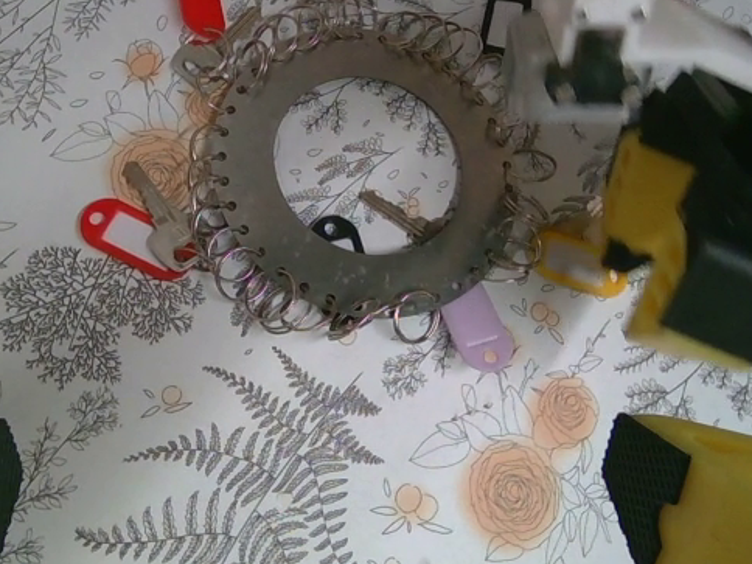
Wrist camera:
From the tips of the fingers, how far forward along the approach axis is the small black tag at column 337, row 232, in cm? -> Looks like 16.3 centimetres.
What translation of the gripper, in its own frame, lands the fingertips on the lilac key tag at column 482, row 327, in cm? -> The hand-frame displacement from the fingertips to the lilac key tag at column 482, row 327 is 7.2 centimetres right, 7.5 centimetres down and 13.6 centimetres forward.
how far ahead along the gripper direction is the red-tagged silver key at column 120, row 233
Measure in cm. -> The red-tagged silver key at column 120, row 233 is 15.0 centimetres ahead.
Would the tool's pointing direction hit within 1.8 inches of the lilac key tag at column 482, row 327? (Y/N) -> N
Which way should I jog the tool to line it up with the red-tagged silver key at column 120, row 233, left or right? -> Easy: left.
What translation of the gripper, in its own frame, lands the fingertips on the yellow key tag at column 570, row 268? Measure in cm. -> You'd move 11.9 centimetres right, 6.4 centimetres down and 16.6 centimetres forward.
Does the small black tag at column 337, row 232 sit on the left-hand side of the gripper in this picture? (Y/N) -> N
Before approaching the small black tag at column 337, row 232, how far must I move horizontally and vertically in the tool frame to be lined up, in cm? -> Shift 1.4 centimetres right and 4.5 centimetres down.
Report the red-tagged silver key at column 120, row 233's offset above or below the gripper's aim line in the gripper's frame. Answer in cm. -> Go 3.9 centimetres down.
